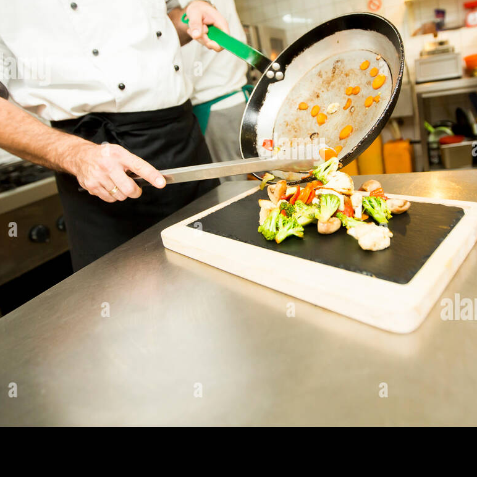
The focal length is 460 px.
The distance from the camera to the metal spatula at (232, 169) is 61.9 cm.
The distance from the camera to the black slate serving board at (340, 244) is 52.6 cm.
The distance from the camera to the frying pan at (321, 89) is 79.3 cm.
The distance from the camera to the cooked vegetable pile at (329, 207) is 55.5 cm.
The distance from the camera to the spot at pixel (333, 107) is 77.6 cm.
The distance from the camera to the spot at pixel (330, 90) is 79.0 cm.
